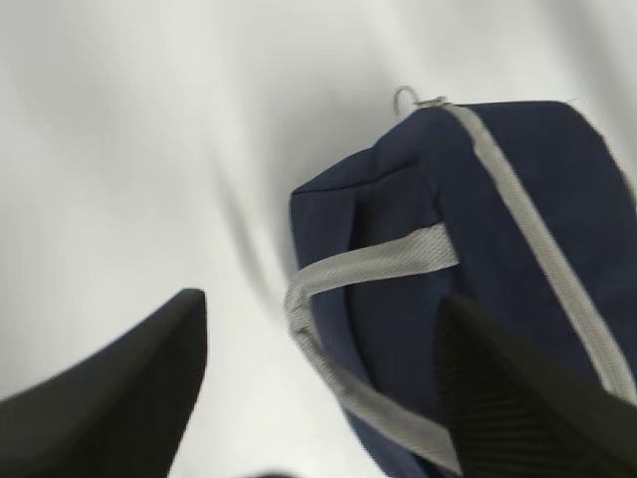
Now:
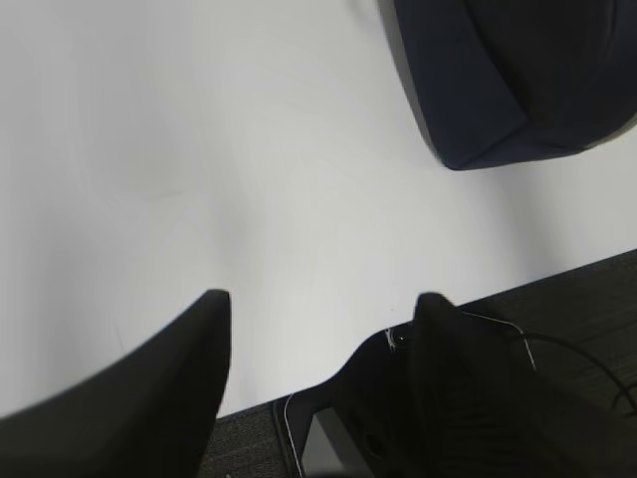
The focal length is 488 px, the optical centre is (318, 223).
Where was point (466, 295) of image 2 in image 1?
out of view
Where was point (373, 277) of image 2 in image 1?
out of view
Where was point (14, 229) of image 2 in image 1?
out of view
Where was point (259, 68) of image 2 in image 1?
hidden
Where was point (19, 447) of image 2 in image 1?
on the gripper
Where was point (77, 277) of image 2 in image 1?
out of view
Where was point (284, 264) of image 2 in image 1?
out of view
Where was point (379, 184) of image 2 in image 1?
out of view
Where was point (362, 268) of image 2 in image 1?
out of view
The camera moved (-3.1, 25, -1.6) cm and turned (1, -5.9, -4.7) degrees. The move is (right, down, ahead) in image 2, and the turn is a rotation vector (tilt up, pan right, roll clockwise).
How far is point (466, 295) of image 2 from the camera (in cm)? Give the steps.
Match in image 1: out of view, so can't triangulate
Depth ≈ 40.7 cm
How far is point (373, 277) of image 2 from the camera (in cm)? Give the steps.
Match in image 1: out of view, so can't triangulate
Depth ≈ 40.2 cm
